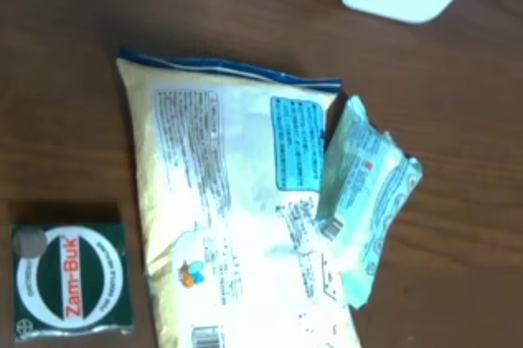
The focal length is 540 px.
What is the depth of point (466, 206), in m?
0.428
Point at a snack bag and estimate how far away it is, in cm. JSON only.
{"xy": [228, 117], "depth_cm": 29.6}
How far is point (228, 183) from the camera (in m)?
0.297
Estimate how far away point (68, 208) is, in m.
0.322
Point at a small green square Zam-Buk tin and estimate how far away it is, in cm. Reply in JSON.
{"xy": [71, 256], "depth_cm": 29.4}
